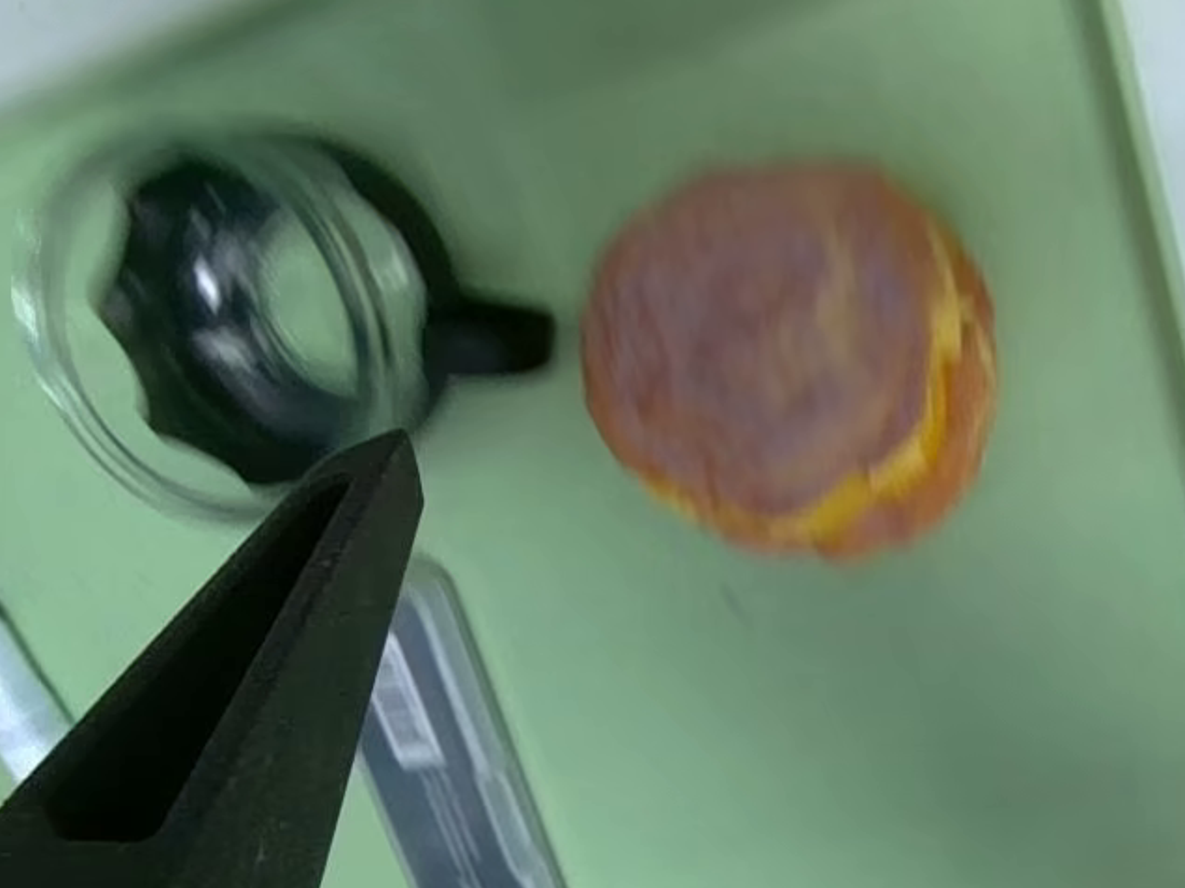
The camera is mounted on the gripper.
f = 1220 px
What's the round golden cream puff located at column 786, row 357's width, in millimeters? 75 millimeters
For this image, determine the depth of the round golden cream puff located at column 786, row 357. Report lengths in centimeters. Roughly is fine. 20 centimeters
